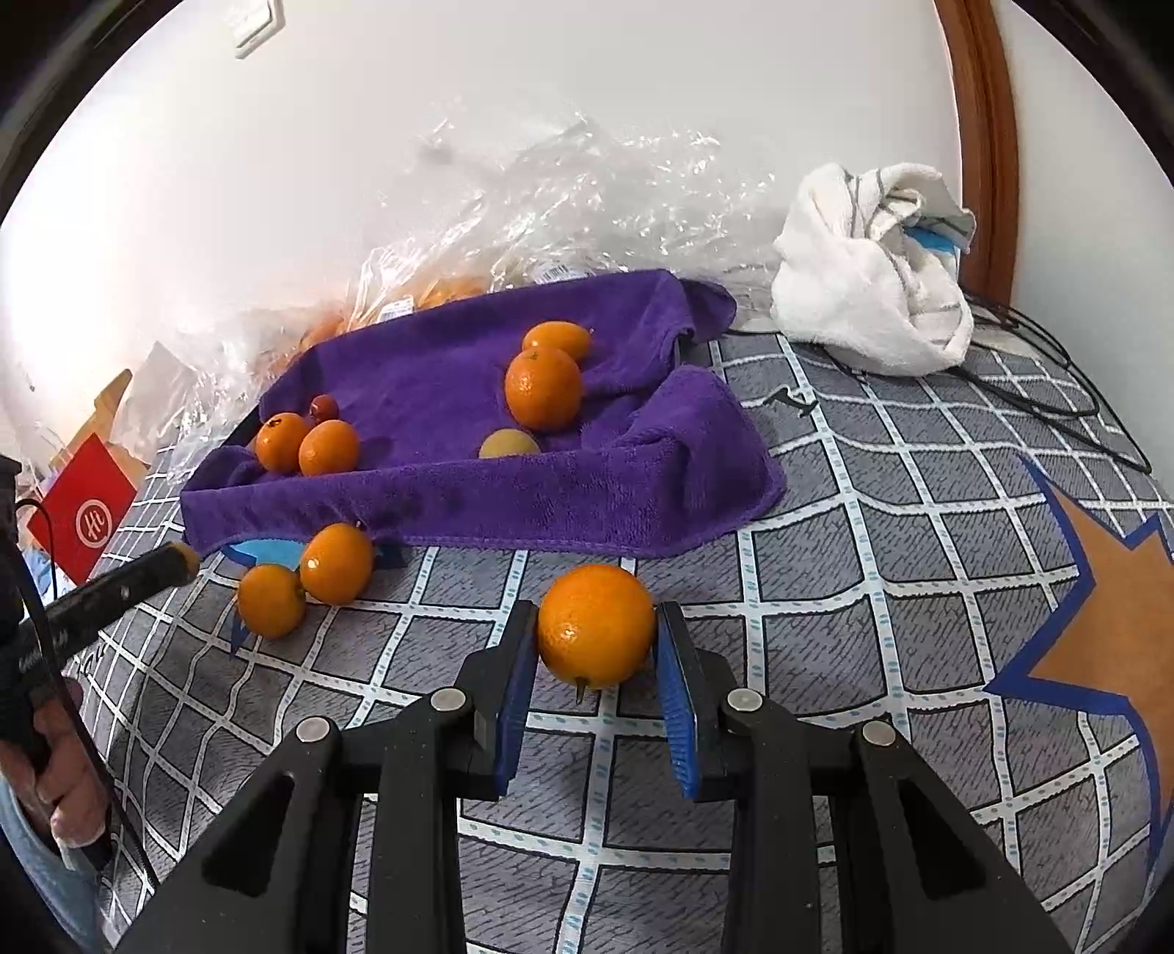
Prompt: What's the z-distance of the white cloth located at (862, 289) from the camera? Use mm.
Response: Around 183mm.

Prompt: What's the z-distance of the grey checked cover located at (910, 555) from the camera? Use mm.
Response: Around 129mm.

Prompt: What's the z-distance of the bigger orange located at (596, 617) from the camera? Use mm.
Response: Around 105mm.

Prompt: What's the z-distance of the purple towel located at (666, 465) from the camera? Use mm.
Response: Around 147mm.

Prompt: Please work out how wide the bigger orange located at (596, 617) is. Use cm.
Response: I'd estimate 2.9cm.

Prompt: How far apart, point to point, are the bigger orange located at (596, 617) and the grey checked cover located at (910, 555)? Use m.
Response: Somewhere around 0.113m.

